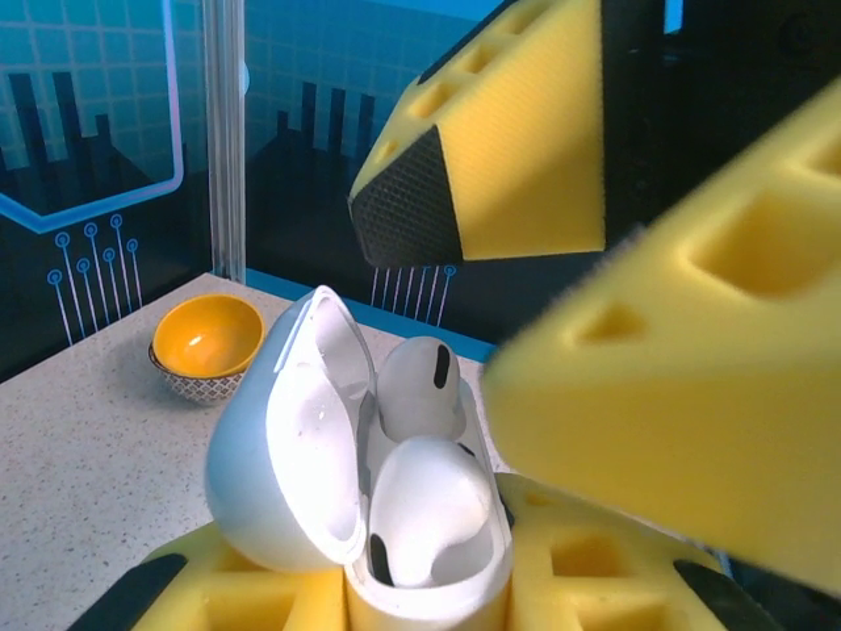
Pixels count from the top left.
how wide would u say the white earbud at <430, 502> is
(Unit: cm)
1.4 centimeters
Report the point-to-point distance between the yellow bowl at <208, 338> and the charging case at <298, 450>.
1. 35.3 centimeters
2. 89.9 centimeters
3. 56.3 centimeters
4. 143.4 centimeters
3
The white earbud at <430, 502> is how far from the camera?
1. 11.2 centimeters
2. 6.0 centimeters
2
